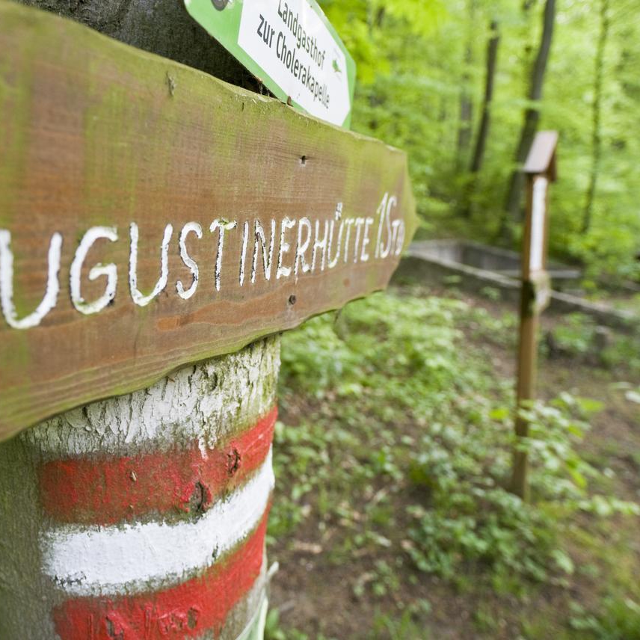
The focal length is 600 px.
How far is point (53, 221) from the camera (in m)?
0.33
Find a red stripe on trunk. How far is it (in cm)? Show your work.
Pixel: (152, 480)
Endpoints: (42, 503), (267, 454)
Span in pixels = √((267 - 42)² + (503 - 454)²) = 230 px
Real span ≈ 16.0 cm
Depth = focal length × real span / span in pixels = 600 × 16.0 / 230 = 41.7 cm
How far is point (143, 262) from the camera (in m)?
0.36
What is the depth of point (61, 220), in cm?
33.0
